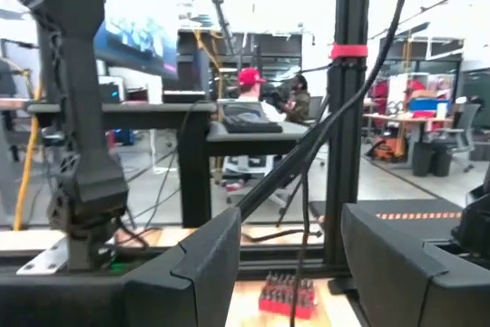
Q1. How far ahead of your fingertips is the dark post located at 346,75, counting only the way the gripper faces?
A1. 29.2 cm.

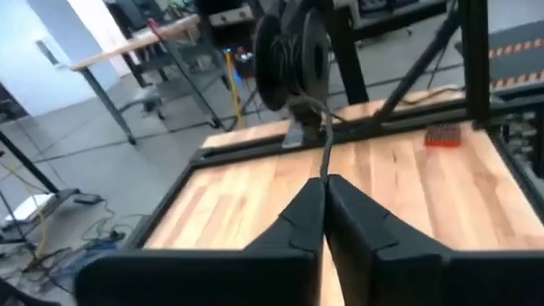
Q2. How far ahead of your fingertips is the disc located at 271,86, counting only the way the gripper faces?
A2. 11.4 cm.

